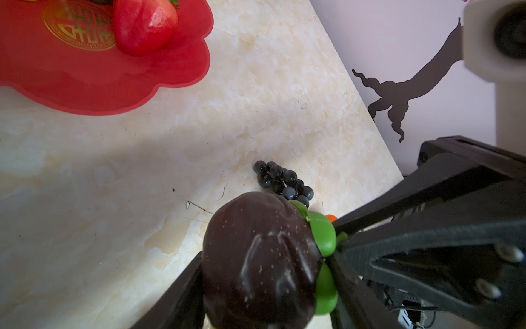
Sideways and up-down adjustment to point the claw at the dark brown fruit at 256,257?
=> I'd say 0.3 centimetres left and 2.5 centimetres up.
